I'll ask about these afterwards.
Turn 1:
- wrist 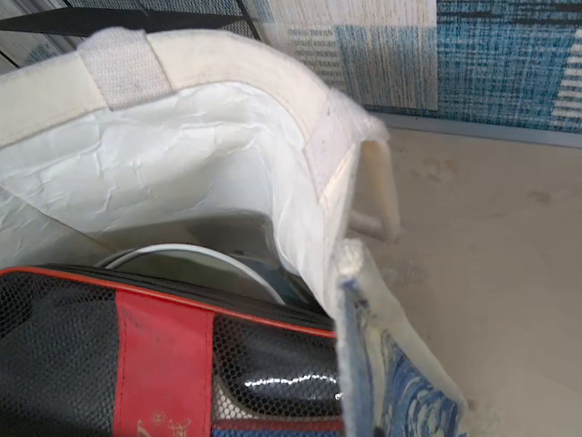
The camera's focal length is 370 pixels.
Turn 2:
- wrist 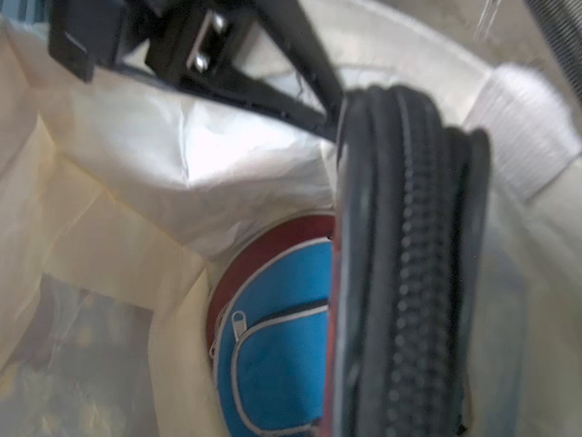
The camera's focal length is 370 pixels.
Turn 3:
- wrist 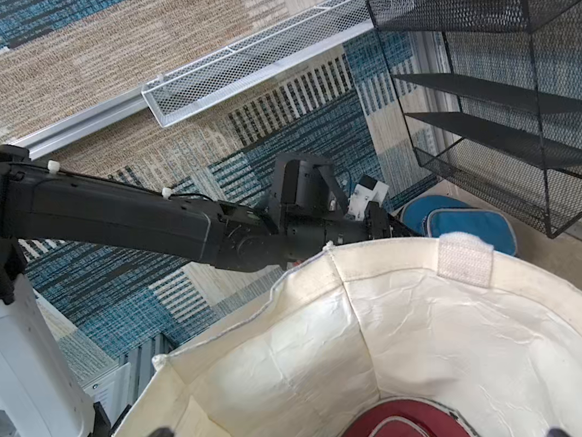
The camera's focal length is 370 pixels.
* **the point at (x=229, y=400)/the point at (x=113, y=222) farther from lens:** point at (x=113, y=222)
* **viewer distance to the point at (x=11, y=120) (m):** 0.64
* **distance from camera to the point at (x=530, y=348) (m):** 0.22
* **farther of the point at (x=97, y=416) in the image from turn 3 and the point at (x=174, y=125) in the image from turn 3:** point at (x=174, y=125) in the image from turn 3
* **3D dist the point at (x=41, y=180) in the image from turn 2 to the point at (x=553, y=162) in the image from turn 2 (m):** 0.24
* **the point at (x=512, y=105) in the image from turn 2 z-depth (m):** 0.13
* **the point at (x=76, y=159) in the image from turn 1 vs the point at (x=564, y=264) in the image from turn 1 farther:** point at (x=564, y=264) in the image from turn 1
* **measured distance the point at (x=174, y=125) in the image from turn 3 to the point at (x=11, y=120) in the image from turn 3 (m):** 0.22
